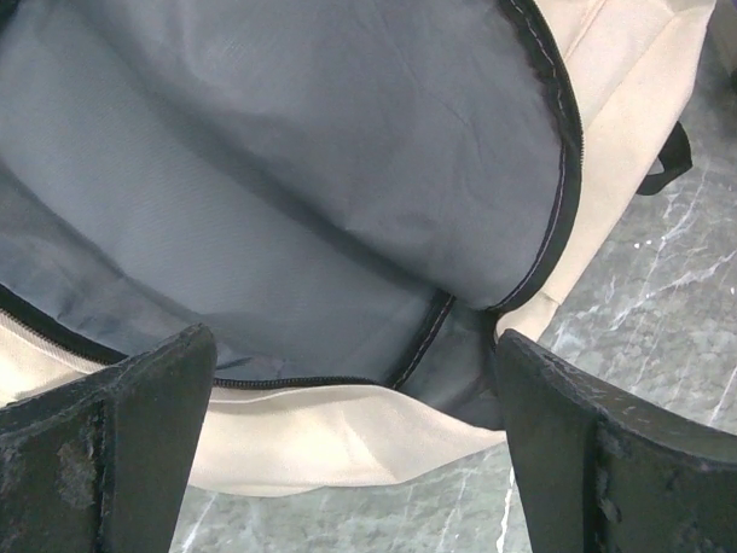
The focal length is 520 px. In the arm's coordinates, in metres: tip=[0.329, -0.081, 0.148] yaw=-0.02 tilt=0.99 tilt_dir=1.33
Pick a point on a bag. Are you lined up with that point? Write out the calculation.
Bag: at (296, 164)
Spot straight below the gripper: (287, 321)
Offset right in the image ≈ -0.004 m
Offset up in the image ≈ 0.070 m
Image right, in the arm's axes = (cos(yaw), sin(yaw)) = (cos(-0.02), sin(-0.02)) = (1.000, -0.020)
Image up, in the arm's axes = (-sin(yaw), cos(yaw)) = (0.020, 1.000)
Move = offset right × image right + offset up × image up = -0.004 × (1.000, -0.020) + 0.070 × (0.020, 1.000) = (-0.003, 0.070) m
New position = tip + move = (0.329, -0.081) + (-0.003, 0.070) = (0.326, -0.011) m
Length of the move = √((-0.003)² + 0.070²) = 0.070 m
Lined up (within 0.02 m)? 0.070 ≥ 0.02, so no
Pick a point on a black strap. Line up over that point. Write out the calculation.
Black strap: at (673, 156)
Spot straight below the gripper: (287, 321)
Offset right in the image ≈ 0.233 m
Offset up in the image ≈ 0.104 m
Image right, in the arm's axes = (cos(yaw), sin(yaw)) = (cos(-0.02), sin(-0.02)) = (1.000, -0.020)
Image up, in the arm's axes = (-sin(yaw), cos(yaw)) = (0.020, 1.000)
Move = offset right × image right + offset up × image up = 0.233 × (1.000, -0.020) + 0.104 × (0.020, 1.000) = (0.235, 0.099) m
New position = tip + move = (0.329, -0.081) + (0.235, 0.099) = (0.564, 0.018) m
Length of the move = √(0.235² + 0.099²) = 0.255 m
Lined up to begin with (within 0.02 m)? 0.255 ≥ 0.02, so no
